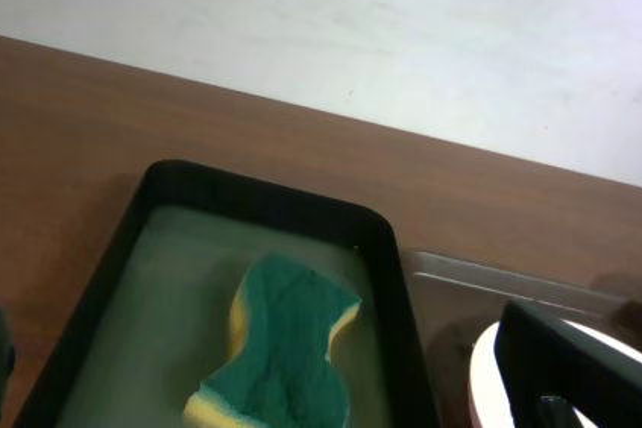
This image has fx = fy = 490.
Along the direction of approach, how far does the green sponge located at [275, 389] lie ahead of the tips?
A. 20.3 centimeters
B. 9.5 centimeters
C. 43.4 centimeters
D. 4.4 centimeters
B.
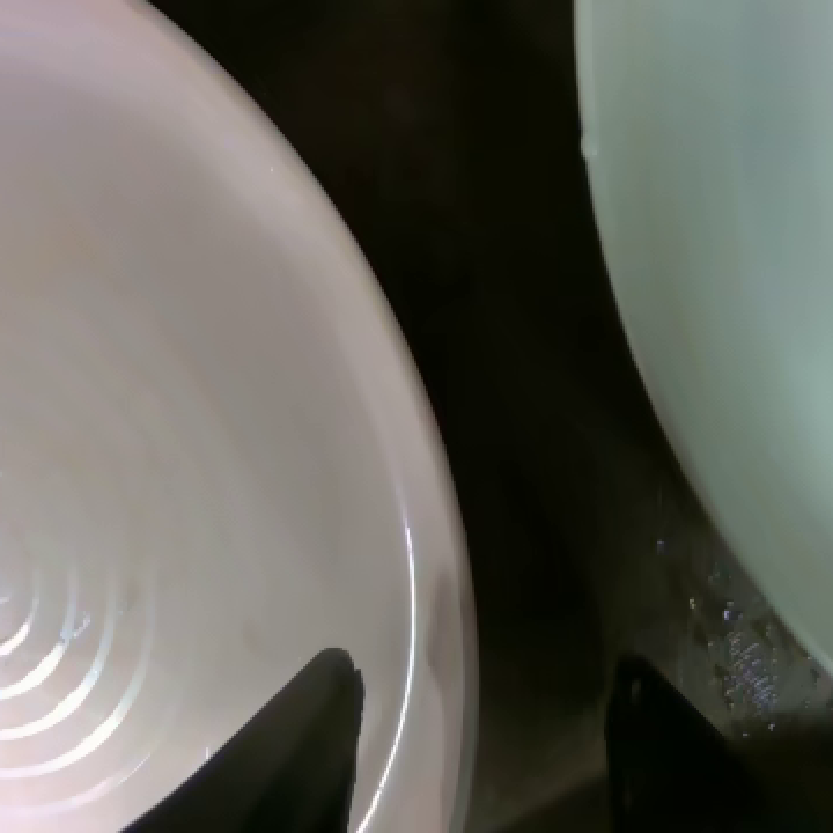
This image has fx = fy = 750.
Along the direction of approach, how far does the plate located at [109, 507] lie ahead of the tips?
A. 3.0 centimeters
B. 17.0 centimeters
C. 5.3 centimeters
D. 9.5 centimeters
A.
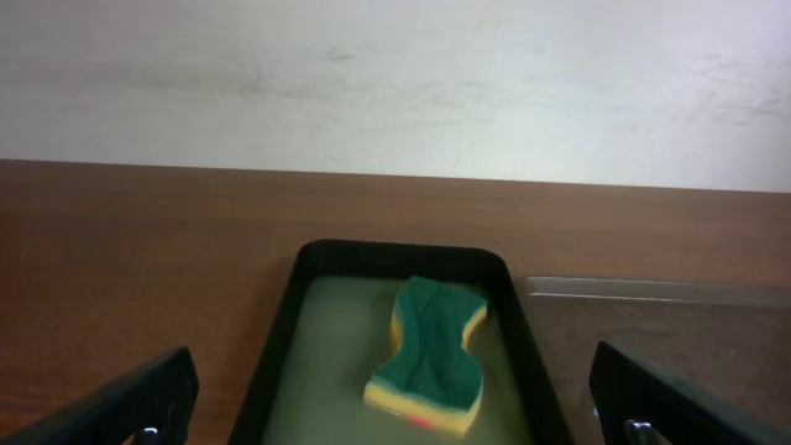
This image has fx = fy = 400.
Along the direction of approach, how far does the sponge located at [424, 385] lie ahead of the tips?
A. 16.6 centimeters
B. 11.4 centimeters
B.
